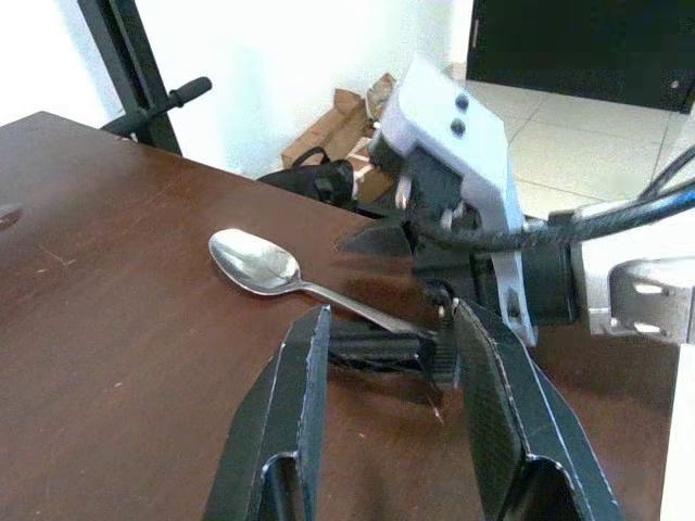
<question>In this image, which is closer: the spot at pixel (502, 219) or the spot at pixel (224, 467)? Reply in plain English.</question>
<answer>In this photo, of the spot at pixel (502, 219) and the spot at pixel (224, 467), the one closer to the camera is the spot at pixel (224, 467).</answer>
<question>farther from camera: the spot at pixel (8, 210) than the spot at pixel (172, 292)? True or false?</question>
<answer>true</answer>
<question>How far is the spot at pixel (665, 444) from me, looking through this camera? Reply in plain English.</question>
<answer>The distance between the lens and the spot at pixel (665, 444) is 204 mm.</answer>
